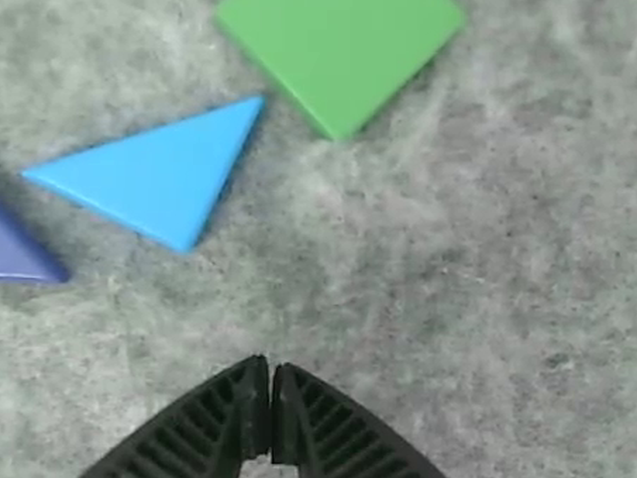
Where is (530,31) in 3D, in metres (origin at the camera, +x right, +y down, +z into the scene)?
(0.043, -0.042, 0.133)

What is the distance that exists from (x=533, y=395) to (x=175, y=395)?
0.251 ft

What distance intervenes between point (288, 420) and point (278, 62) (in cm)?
6.7

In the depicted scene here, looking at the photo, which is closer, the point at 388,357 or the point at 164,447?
the point at 164,447

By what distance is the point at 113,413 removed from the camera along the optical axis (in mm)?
130

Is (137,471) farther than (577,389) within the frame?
No

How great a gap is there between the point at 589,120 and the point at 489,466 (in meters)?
0.076

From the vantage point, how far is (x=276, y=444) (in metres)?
0.117

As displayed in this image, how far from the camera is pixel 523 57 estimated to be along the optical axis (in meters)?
0.134

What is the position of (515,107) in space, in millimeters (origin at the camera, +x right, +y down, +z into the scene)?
(41, -27, 134)

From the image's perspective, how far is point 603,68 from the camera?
13.5 centimetres

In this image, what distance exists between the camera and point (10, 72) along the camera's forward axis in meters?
0.127

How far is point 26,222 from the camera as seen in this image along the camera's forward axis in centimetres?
12.9

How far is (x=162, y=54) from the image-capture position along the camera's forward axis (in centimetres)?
12.9

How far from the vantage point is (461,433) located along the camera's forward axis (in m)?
0.135

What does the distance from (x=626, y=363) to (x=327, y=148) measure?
3.13 inches

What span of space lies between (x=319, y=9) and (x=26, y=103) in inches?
2.38

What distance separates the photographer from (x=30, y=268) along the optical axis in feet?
0.397

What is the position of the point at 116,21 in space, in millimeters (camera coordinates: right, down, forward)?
(-40, -43, 129)

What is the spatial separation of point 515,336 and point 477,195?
0.102 feet

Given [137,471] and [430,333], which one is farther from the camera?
[430,333]
